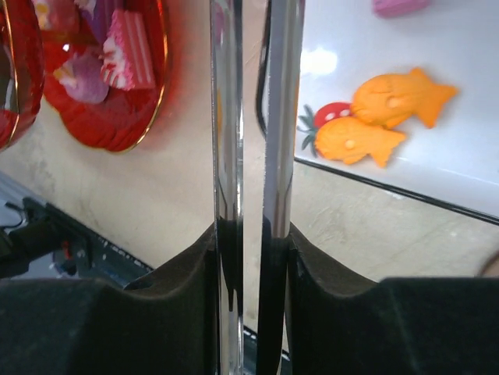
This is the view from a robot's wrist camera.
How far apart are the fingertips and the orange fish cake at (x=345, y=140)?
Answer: approx. 11.4 cm
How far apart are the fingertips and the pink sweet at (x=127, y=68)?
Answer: approx. 23.1 cm
